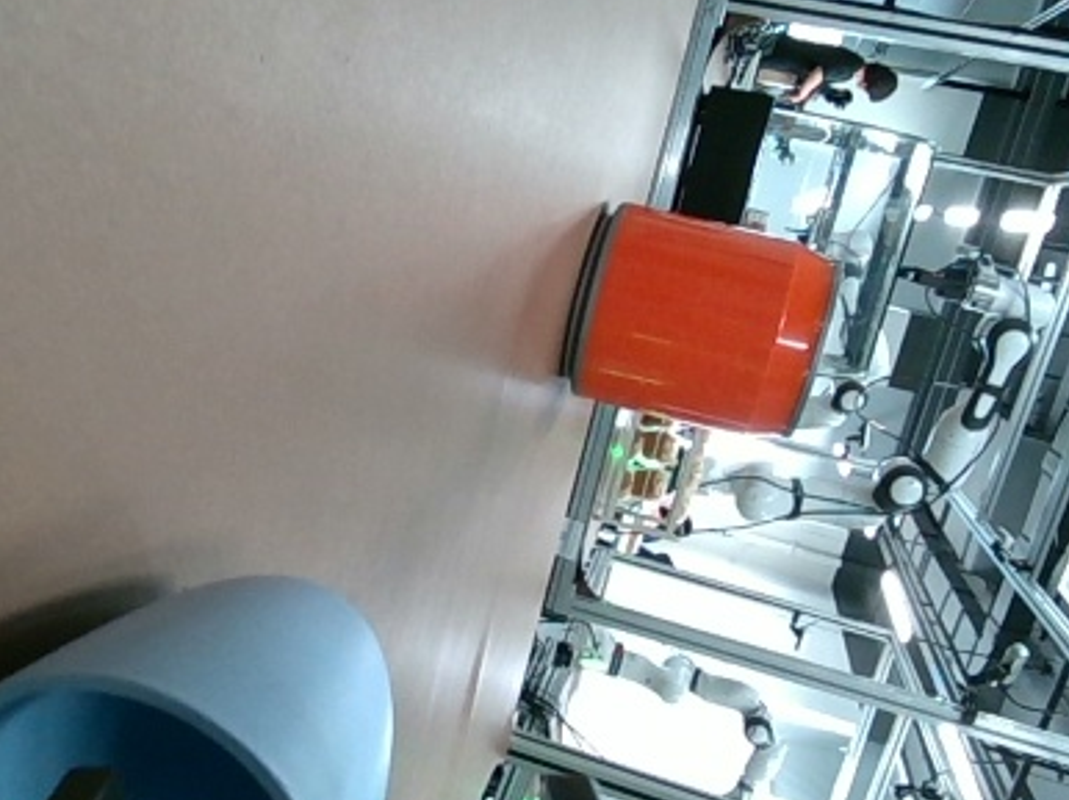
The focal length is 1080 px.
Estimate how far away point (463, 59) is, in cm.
40.2
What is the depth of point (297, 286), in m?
0.30
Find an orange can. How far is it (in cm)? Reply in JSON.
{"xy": [702, 316], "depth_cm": 89.4}
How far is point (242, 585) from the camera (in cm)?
22.6
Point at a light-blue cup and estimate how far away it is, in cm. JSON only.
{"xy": [234, 698], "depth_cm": 17.0}
